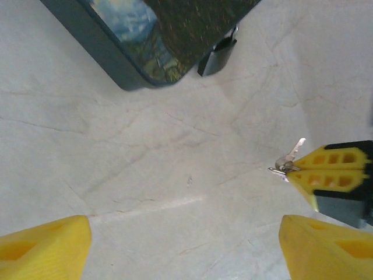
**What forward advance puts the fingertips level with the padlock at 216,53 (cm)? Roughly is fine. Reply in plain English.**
Roughly 13cm ahead of the tips.

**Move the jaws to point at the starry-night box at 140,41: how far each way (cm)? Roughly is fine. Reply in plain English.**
Move the gripper 2cm to the left and 7cm up.

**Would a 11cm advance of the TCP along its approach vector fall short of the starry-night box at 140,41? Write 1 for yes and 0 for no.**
0

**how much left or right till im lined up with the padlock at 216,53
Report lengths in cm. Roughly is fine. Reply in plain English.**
Something like 3cm to the right.

